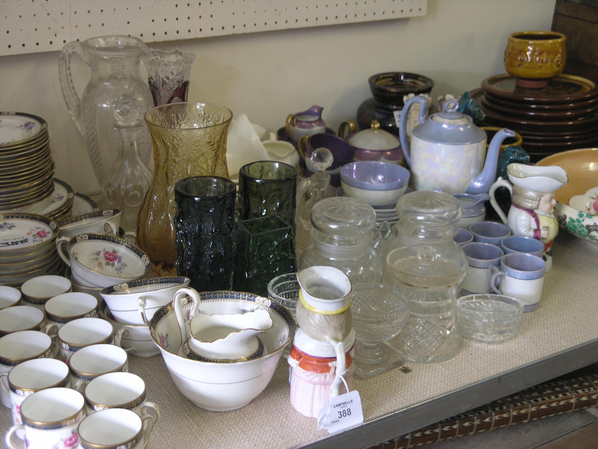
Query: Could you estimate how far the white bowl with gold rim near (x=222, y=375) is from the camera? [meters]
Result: ~1.04 m
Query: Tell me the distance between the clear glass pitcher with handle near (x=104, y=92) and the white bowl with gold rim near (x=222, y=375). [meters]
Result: ~0.52 m
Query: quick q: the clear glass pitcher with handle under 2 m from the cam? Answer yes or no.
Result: yes
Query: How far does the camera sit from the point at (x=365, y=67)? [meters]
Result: ~1.73 m
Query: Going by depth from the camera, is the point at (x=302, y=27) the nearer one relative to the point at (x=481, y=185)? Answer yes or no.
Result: no
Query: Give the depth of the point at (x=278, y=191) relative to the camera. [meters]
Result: ~1.25 m
